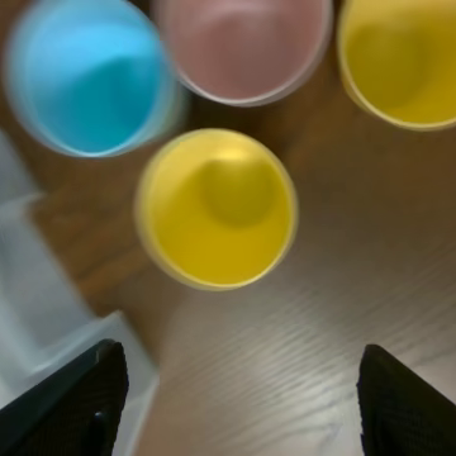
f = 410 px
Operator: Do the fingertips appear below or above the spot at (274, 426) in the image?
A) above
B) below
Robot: A) above
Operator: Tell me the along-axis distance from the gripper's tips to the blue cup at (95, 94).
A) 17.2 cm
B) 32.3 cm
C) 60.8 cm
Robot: A) 17.2 cm
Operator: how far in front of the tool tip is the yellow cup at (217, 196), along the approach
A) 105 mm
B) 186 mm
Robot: B) 186 mm
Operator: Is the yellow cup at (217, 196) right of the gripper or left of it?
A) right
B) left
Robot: B) left
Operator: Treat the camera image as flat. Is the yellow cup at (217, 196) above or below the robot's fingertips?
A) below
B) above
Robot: B) above
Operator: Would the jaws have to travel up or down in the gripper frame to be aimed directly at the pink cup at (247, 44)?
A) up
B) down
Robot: A) up
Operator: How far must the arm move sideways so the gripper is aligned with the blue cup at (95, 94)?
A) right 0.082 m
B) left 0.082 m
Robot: B) left 0.082 m
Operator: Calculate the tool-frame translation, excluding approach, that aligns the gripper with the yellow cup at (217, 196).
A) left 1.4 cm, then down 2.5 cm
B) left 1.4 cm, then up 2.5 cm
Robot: A) left 1.4 cm, then down 2.5 cm
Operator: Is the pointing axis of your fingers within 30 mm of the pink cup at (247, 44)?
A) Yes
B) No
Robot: B) No
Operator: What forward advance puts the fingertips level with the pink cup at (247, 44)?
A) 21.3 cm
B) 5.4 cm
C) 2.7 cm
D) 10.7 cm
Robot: A) 21.3 cm
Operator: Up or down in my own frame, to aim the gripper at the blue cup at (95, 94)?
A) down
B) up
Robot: B) up
